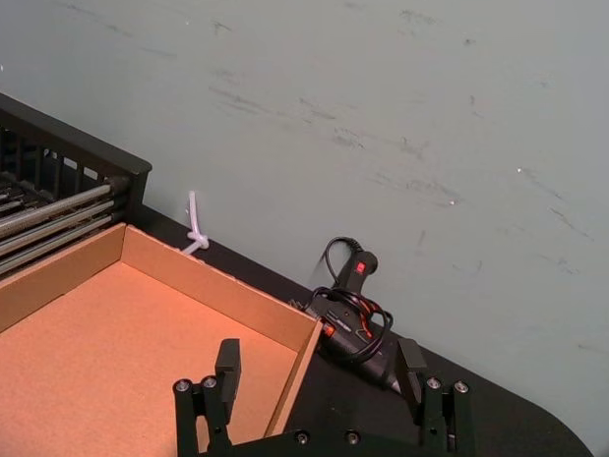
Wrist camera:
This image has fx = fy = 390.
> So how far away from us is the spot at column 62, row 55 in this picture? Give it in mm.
450mm
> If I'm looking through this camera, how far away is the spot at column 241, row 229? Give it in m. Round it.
0.44m
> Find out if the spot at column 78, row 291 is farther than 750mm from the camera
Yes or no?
no
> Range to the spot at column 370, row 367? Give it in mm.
328mm
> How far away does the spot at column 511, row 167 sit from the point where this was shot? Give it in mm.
340mm
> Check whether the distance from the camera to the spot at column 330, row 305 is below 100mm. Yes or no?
no
